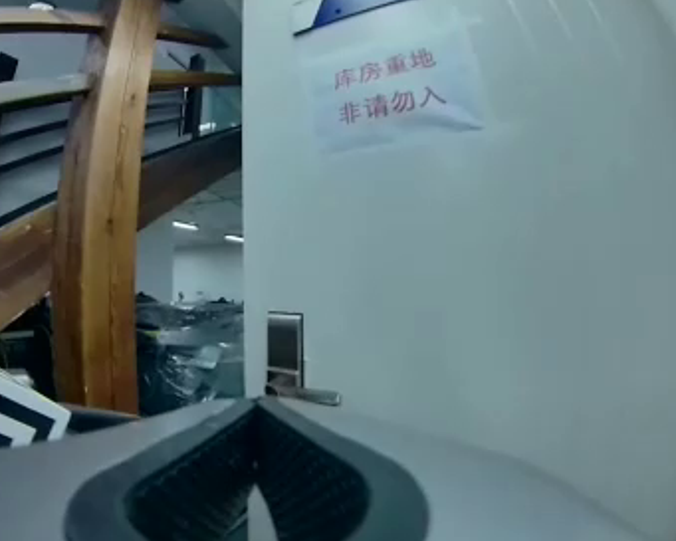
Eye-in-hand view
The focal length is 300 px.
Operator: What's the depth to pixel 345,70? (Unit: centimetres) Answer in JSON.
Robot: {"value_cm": 49.6}
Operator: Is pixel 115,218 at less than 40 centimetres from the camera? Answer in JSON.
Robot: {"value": false}
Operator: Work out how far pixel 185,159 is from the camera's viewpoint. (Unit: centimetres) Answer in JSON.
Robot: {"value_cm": 96.8}
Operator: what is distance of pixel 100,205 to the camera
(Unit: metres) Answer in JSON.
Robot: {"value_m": 0.497}
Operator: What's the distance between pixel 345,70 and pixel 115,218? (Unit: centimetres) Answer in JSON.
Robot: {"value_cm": 58.1}
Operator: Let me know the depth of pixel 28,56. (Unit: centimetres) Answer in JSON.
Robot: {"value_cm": 91.9}
